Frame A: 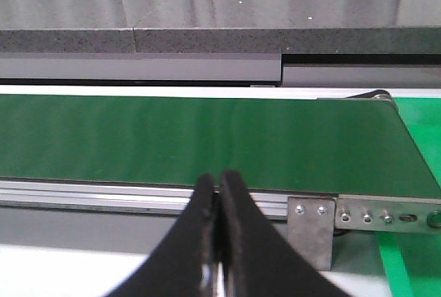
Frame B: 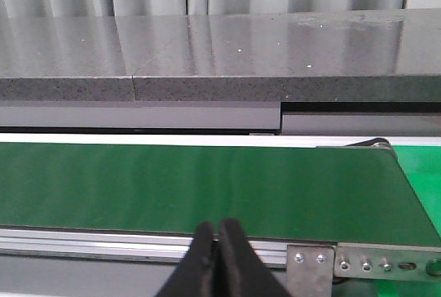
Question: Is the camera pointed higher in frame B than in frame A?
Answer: yes

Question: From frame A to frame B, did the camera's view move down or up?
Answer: up

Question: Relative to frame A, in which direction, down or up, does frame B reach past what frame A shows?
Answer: up

